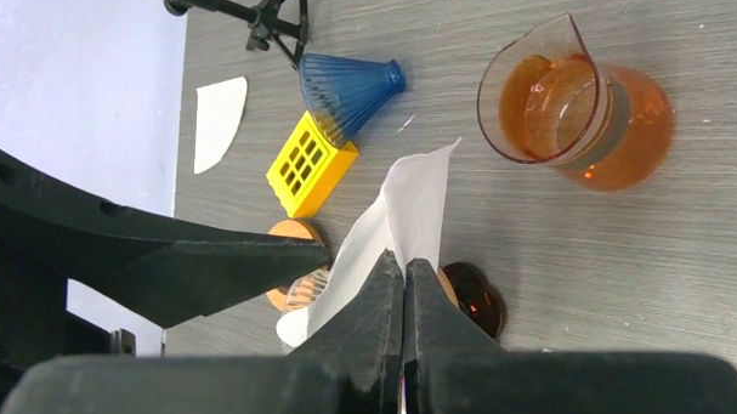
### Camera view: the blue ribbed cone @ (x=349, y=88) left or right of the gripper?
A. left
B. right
A

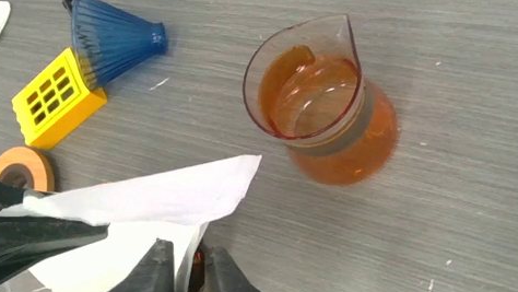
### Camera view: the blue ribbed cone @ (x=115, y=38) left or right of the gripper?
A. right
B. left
B

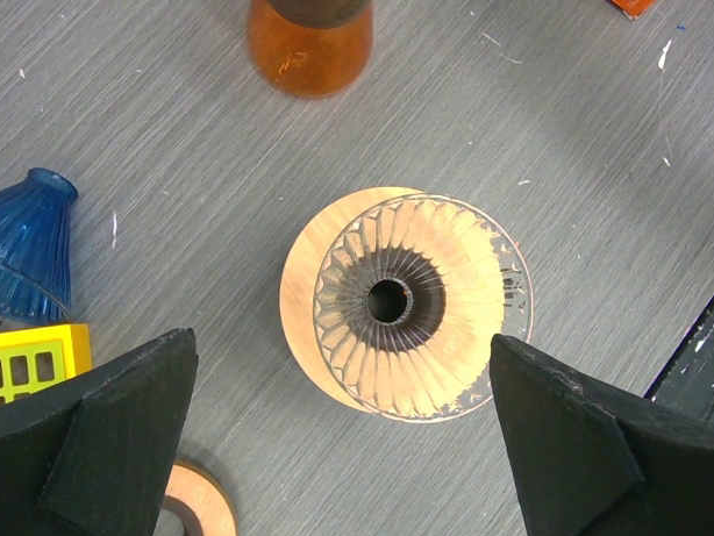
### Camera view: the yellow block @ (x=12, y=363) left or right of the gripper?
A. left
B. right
A

